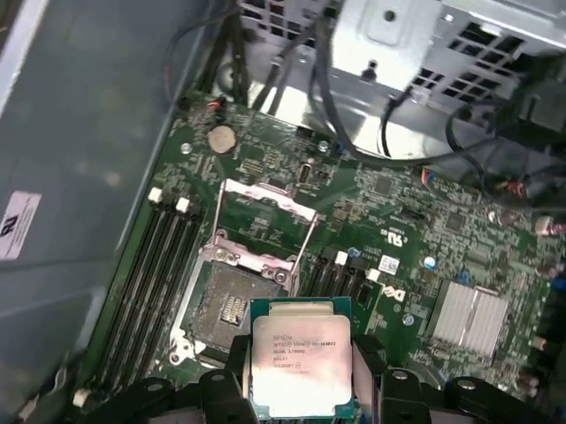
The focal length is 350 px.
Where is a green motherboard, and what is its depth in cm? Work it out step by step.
Location: (390, 246)
Endpoints: (130, 235), (521, 366)
Size in pixels = √((521 − 130)² + (366 − 235)²) = 412 px
Physical size ≈ 29.9 cm
Distance from the camera = focal length × physical size ÷ size in pixels = 350 × 29.9 ÷ 412 = 25.4 cm
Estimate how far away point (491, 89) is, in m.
0.24
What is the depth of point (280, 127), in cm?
26.1
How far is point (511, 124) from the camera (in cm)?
19.5
